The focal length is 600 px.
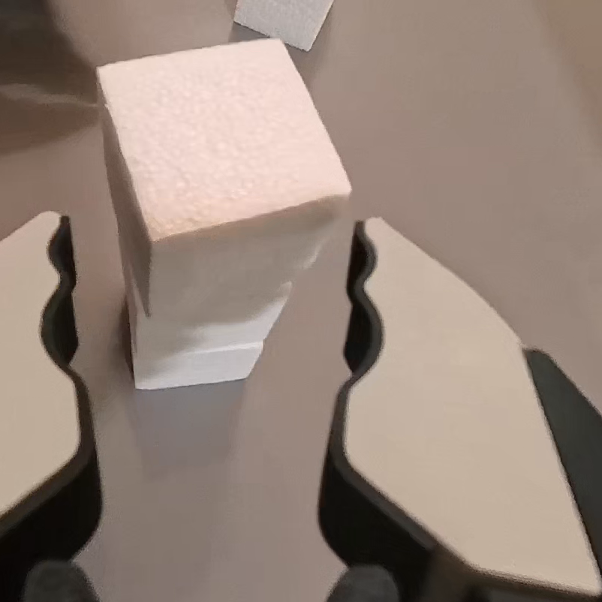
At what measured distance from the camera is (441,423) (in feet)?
0.276

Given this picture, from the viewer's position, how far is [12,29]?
305mm

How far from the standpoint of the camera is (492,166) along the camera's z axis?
1.147 ft

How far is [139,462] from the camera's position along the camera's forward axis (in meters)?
0.245

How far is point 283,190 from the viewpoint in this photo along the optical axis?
133 millimetres

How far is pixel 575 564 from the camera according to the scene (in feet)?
0.232
